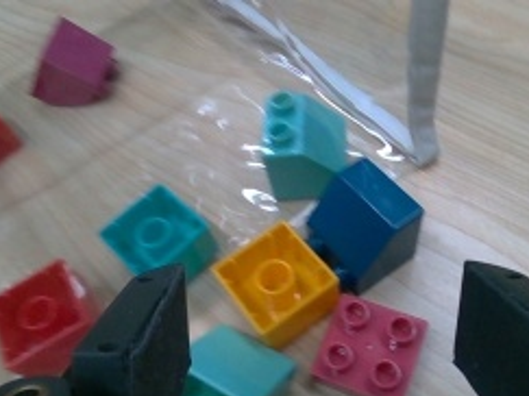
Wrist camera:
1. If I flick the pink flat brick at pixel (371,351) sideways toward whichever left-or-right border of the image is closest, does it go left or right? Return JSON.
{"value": "right"}
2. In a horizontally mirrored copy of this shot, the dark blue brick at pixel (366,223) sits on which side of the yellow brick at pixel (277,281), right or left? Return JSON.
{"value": "left"}
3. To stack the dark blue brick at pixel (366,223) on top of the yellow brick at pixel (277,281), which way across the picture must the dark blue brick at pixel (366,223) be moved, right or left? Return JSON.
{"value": "left"}
